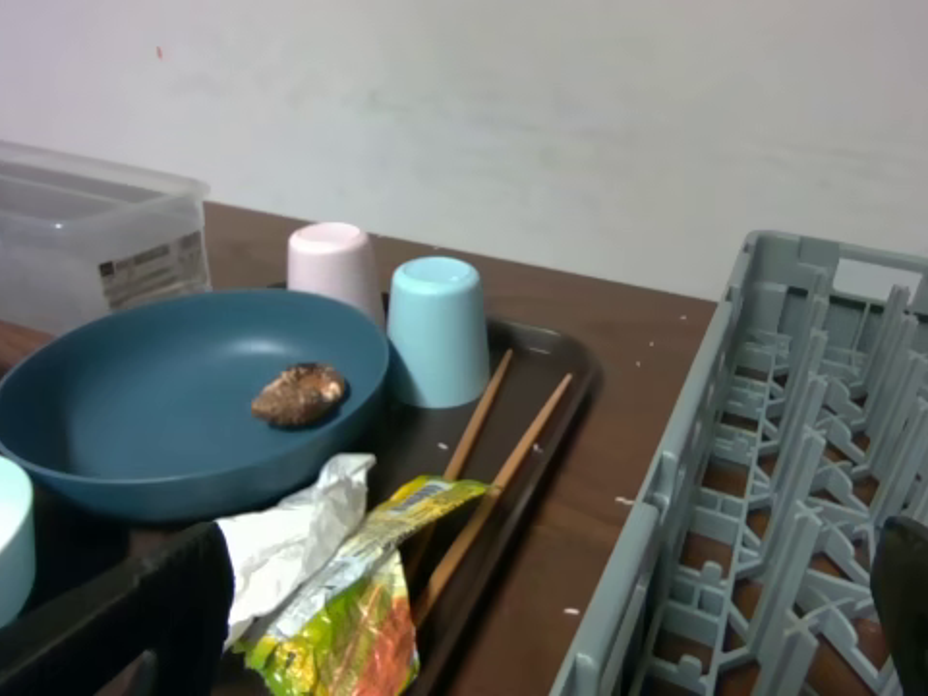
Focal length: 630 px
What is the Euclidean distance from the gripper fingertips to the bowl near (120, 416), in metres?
The fingertips are 0.386 metres from the bowl near (120, 416).
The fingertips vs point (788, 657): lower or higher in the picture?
The fingertips are higher in the picture.
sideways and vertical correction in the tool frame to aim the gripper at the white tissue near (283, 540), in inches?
In the gripper frame, pointing the fingers straight at the white tissue near (283, 540) calls for a shift of 4.6 inches left and 4.5 inches down.
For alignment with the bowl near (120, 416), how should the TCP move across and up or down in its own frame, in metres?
In the end effector's frame, pointing the fingers straight at the bowl near (120, 416) calls for a shift of 0.265 metres left and 0.125 metres down.
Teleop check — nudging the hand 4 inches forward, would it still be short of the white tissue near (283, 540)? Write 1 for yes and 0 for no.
1
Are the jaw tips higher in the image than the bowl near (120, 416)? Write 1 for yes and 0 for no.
0.
